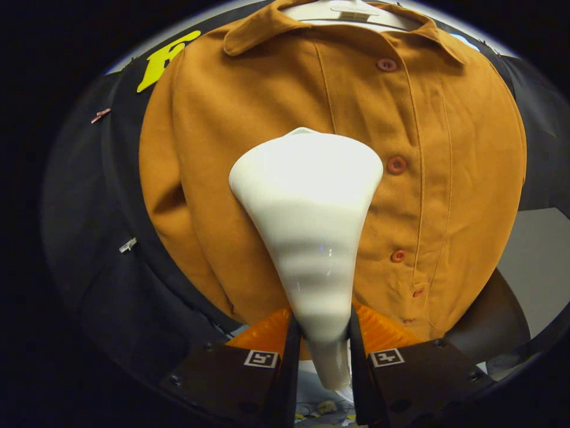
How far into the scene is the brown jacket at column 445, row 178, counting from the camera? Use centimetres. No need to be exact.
Close to 11 centimeters.
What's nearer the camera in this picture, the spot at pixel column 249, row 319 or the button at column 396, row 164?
The nearer one is the button at column 396, row 164.
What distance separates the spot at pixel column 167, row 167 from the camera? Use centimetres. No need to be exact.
15 centimeters or so.
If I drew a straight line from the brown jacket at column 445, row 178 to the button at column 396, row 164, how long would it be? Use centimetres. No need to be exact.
Close to 5 centimeters.
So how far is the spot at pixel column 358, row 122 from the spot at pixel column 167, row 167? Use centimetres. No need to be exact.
Around 16 centimeters.
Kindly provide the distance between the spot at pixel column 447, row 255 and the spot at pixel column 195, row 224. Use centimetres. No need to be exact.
Roughly 25 centimeters.
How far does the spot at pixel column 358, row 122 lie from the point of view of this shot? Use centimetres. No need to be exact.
Approximately 11 centimeters.
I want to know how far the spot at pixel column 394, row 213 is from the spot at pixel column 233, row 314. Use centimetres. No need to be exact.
~27 centimeters
